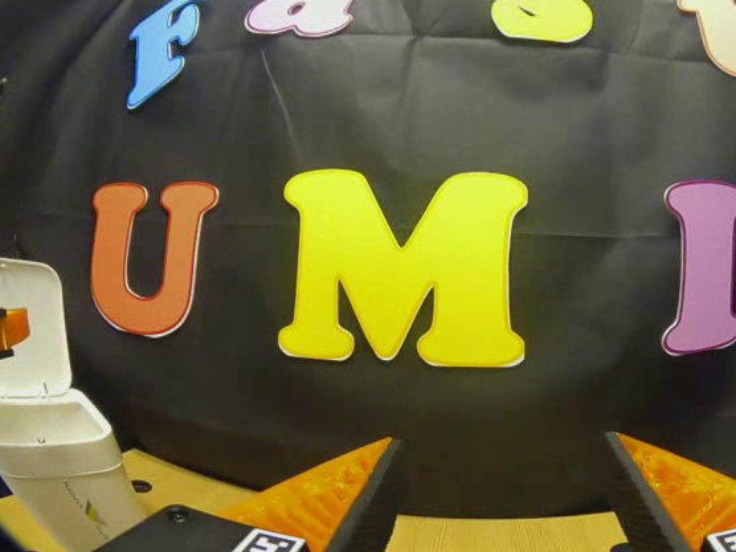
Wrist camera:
Prompt: Depth to the spot at pixel <650, 303>, please.
(1) 50 centimeters
(2) 28 centimeters
Response: 1

Prompt: In this picture, how far from the camera is the spot at pixel <381, 180>?
(1) 151 centimeters
(2) 95 centimeters
(3) 38 centimeters
(4) 60 centimeters
Response: 4

Prompt: Under 160 centimeters from the camera, the spot at pixel <403, 20>?
(1) No
(2) Yes
Response: 2

Prompt: Is the spot at pixel <456, 364> less than 40 centimeters from the camera?
(1) No
(2) Yes
Response: 1

Prompt: Could you check if the spot at pixel <519, 527> is closer to the camera than 30 centimeters?
(1) No
(2) Yes
Response: 1

Prompt: How far is the spot at pixel <542, 395> located from the spot at pixel <579, 17>?
(1) 351 centimeters
(2) 76 centimeters
(3) 163 centimeters
(4) 36 centimeters
Response: 2

